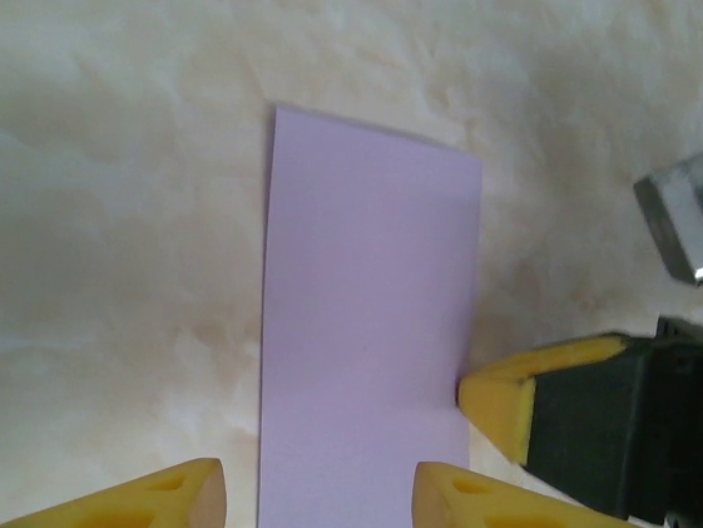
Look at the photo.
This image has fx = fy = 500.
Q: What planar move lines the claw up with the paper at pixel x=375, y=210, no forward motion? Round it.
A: 2 cm to the right, 2 cm up.
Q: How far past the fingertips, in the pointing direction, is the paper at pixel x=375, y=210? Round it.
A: 12 cm.
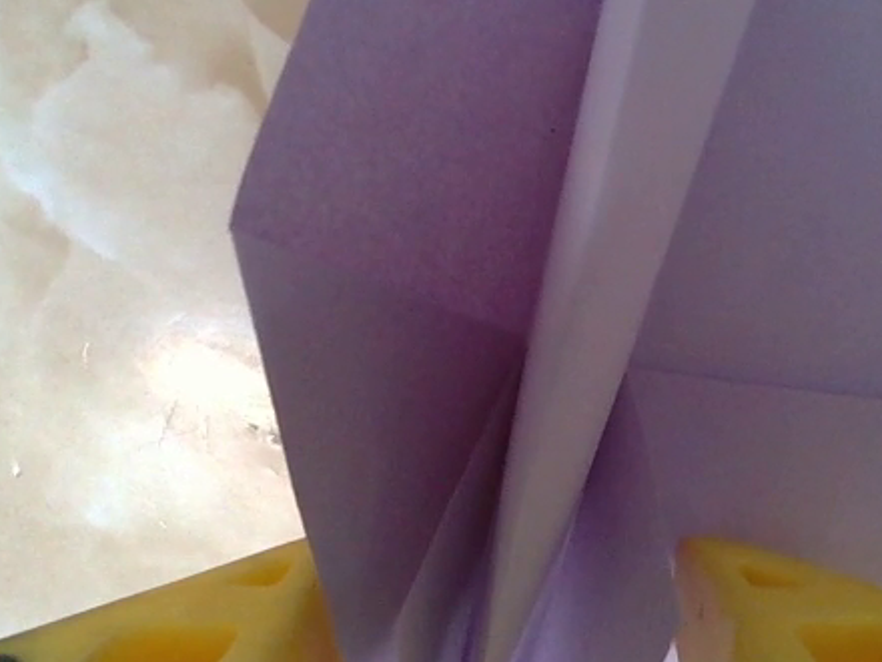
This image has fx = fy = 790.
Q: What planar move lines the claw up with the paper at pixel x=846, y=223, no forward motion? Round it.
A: 4 cm to the right, 4 cm up.
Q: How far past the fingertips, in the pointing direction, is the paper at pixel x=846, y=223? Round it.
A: 2 cm.
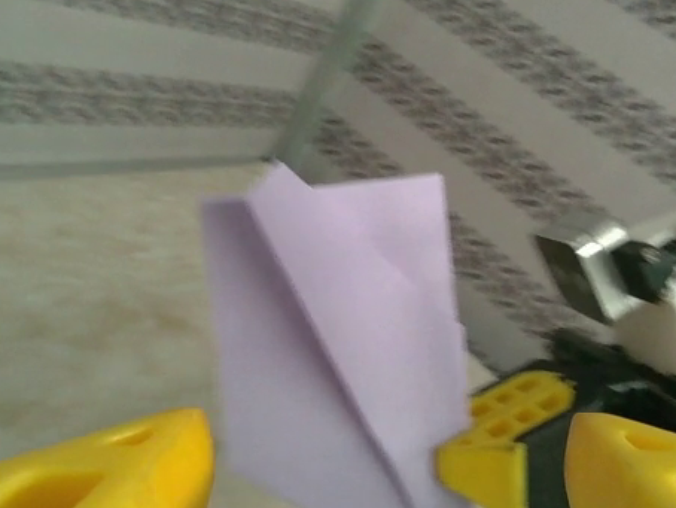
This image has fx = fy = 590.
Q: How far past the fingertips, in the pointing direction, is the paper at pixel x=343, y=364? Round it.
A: 10 cm.
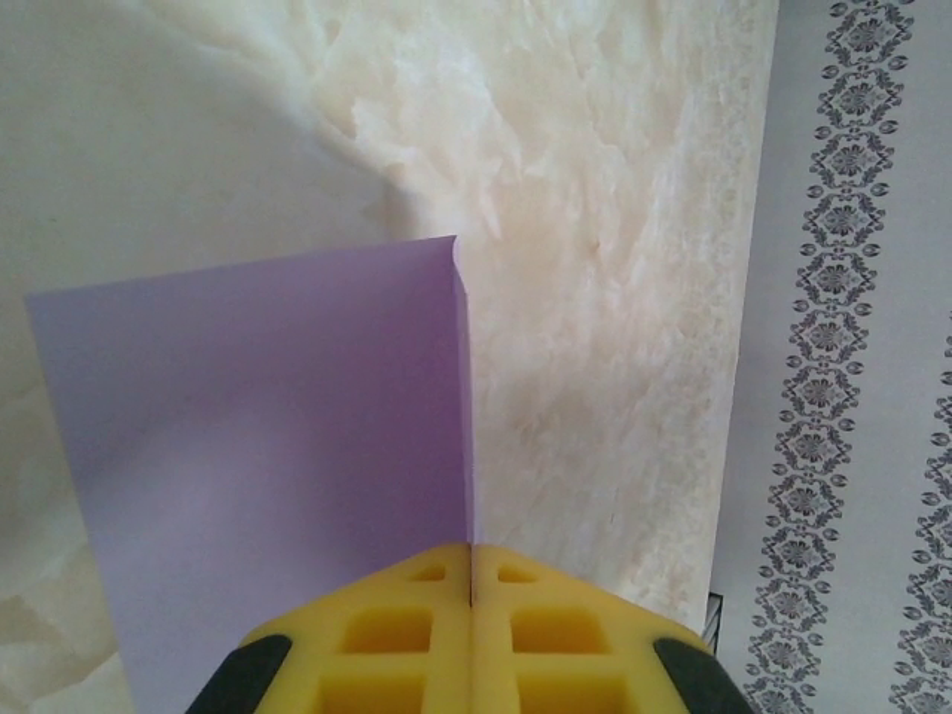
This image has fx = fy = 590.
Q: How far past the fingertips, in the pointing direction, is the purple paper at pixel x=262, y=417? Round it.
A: 4 cm.
